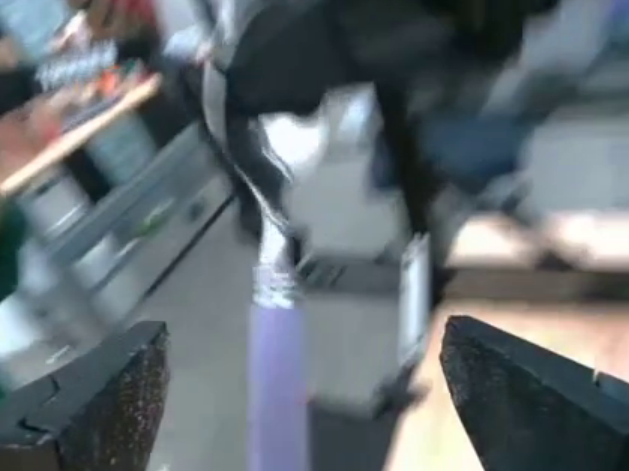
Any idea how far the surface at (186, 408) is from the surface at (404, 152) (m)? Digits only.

1.56

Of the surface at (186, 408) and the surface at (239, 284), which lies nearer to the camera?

surface at (186, 408)

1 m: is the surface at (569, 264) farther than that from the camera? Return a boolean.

false

